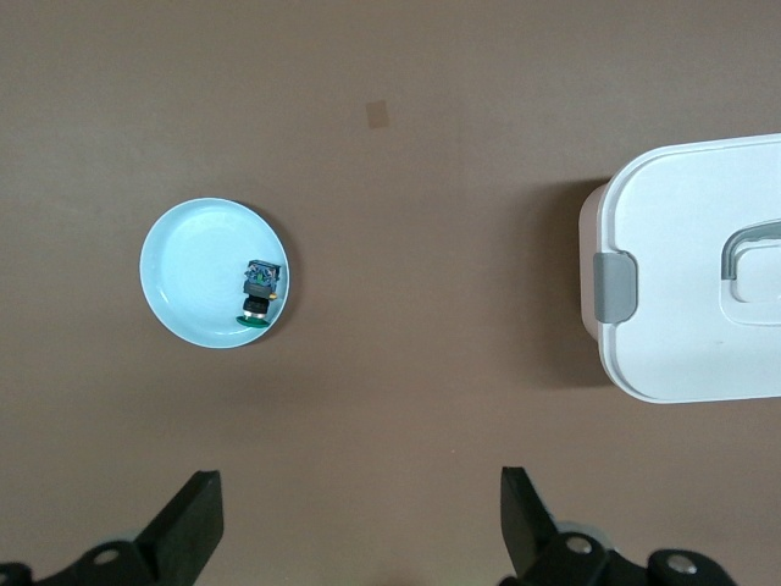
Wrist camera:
Q1. is the light blue plate over 0.097 m wide
A1. yes

Q2. For this image, determine the depth of the light blue plate.
A2. about 0.590 m

